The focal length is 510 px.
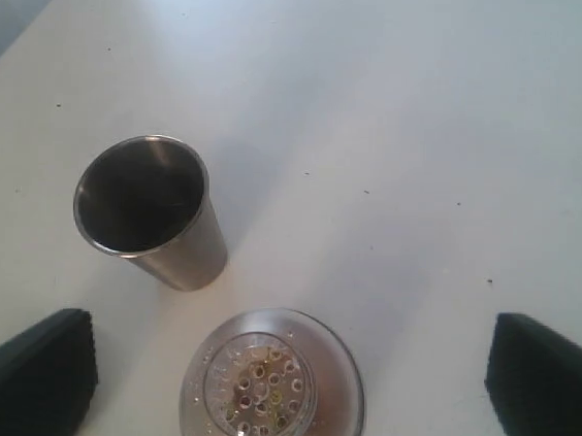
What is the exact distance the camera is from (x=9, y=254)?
45.5cm

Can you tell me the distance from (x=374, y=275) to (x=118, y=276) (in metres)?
0.215

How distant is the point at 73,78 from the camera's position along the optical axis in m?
0.540

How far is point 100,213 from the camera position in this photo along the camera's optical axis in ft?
1.130

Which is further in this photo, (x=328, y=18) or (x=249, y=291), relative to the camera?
(x=328, y=18)

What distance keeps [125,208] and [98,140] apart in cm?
16.2

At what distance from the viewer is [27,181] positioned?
19.20 inches

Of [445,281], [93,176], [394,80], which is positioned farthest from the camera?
[394,80]

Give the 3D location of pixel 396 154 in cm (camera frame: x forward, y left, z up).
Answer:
(45.8, -9.5, 5.8)

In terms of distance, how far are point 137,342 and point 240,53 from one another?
30.7 centimetres

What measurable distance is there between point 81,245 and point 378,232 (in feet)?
0.854

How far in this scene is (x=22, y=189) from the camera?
19.05 inches

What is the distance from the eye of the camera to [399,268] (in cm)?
41.1

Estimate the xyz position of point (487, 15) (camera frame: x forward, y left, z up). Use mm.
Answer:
(520, -200, 206)

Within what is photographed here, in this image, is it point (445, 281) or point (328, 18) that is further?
point (328, 18)

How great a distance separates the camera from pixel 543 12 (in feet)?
1.686

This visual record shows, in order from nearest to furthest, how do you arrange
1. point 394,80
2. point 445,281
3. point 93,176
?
point 93,176, point 445,281, point 394,80

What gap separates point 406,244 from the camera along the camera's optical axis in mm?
420

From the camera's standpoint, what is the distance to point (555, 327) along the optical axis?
382mm

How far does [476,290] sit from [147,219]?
0.862 feet

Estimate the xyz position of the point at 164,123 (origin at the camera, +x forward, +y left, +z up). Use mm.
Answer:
(500, 125, 94)

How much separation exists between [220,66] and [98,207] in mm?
242
